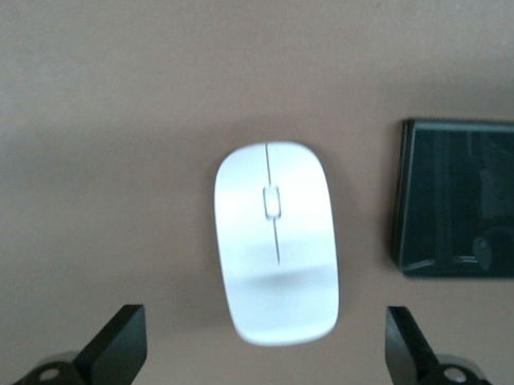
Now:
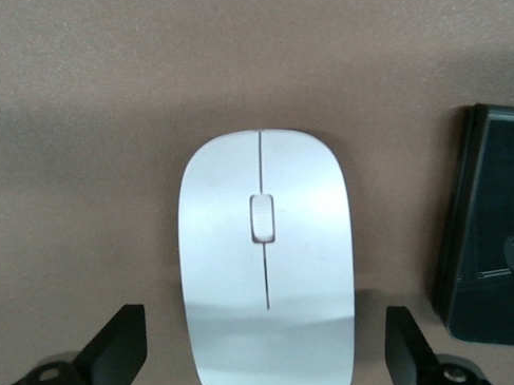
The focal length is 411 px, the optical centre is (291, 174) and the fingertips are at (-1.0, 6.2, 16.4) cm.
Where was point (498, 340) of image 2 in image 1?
[436, 276]
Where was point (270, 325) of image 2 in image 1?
[280, 276]
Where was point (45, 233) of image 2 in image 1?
[113, 225]
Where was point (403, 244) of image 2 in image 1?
[367, 214]
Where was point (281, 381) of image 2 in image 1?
[289, 317]
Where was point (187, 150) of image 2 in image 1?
[215, 158]
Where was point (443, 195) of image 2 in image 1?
[391, 181]
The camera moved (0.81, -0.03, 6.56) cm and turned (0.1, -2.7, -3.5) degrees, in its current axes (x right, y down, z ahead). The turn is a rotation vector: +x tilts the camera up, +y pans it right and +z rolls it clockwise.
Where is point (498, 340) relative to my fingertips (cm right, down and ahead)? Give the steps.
Match in image 1: (436, 276)
Lens distortion: small
With the camera's turn undone = (436, 276) rotated by (-0.1, 2.7, 3.5) degrees = (452, 288)
Shift in y = 288 - 340 = -52 px
Pixels from centre = 288 - 174 = 114 px
Depth = (focal length * move down - pixels from centre * move ahead) / shift = (411 * (-0.03) - 114 * 6.56) / (-52) = (-12.33 - 747.84) / (-52) = -760.17 / (-52) = 14.6 cm
Right of the camera ≈ 7.5 cm
Down from the camera ≈ 6.0 cm
Offset = (right, down, depth) - fingertips = (7.5, 6.0, 14.6) - (-1.0, 6.2, 16.4) = (8.5, -0.2, -1.8) cm
If I closed now, would that point be between the fingertips? no
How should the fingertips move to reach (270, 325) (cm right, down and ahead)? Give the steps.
Match in image 1: (280, 276)
Lens distortion: small
With the camera's turn undone = (280, 276) rotated by (-0.1, 2.7, 3.5) degrees = (293, 276)
Shift in y = 276 - 325 = -49 px
Pixels from centre = 276 - 174 = 102 px
Depth = (focal length * move down - pixels from centre * move ahead) / shift = (411 * (-0.03) - 102 * 6.56) / (-49) = (-12.33 - 669.12) / (-49) = -681.45 / (-49) = 13.9 cm
Right of the camera = (x - centre x) * depth / focal length = (270 - 291) * 13.9 / 411 = -0.7 cm
Down from the camera = (y - centre y) * depth / focal length = (325 - 174) * 13.9 / 411 = 5.1 cm
Offset = (right, down, depth) - fingertips = (-0.7, 5.1, 13.9) - (-1.0, 6.2, 16.4) = (0.3, -1.1, -2.5) cm
If I closed now, would that point be between the fingertips? maybe
